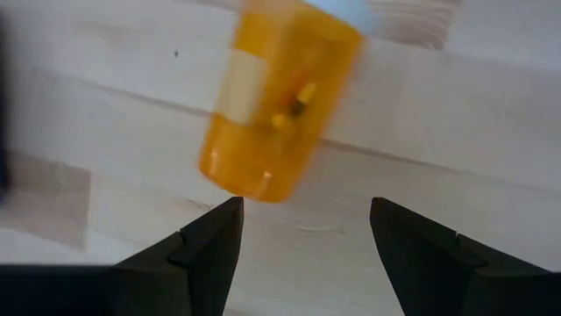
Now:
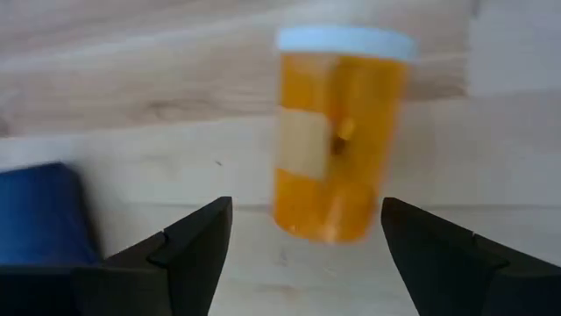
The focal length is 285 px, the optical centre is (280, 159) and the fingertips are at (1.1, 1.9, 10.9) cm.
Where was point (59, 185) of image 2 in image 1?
out of view
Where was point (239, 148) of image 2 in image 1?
[200, 44]
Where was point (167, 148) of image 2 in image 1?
[119, 22]
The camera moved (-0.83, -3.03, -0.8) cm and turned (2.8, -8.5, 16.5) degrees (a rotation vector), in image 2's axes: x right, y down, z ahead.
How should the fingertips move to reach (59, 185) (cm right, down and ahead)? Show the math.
In image 1: out of view, so can't triangulate
Depth by eye ≈ 15.6 cm
Right of the camera ≈ -12.3 cm
Down from the camera ≈ 1.4 cm
From the fingertips = (right, down, depth) - fingertips = (-12.3, 1.4, 15.6) - (1.1, 1.9, 10.9) = (-13.4, -0.5, 4.7) cm
Is that point where the fingertips would close? no
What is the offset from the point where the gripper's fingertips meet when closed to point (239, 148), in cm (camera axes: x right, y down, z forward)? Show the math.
In image 1: (200, 44)
Lens distortion: small
Without the rotation = (200, 44) rotated by (-2.8, 8.5, -16.5) degrees = (219, 84)
Shift in y = 84 - 148 = -64 px
Pixels from centre = 84 - 159 = -75 px
Depth = (focal length · move down - pixels from centre · move ahead) / shift = (285 · (-3.03) - (-75) · (-0.8)) / (-64) = (-863.55 - 60) / (-64) = -923.55 / (-64) = 14.4 cm
Right of the camera = (x - centre x) · depth / focal length = (239 - 280) · 14.4 / 285 = -2.1 cm
Down from the camera = (y - centre y) · depth / focal length = (148 - 159) · 14.4 / 285 = -0.6 cm
From the fingertips = (right, down, depth) - fingertips = (-2.1, -0.6, 14.4) - (1.1, 1.9, 10.9) = (-3.2, -2.5, 3.5) cm
Is that point where the fingertips would close? no
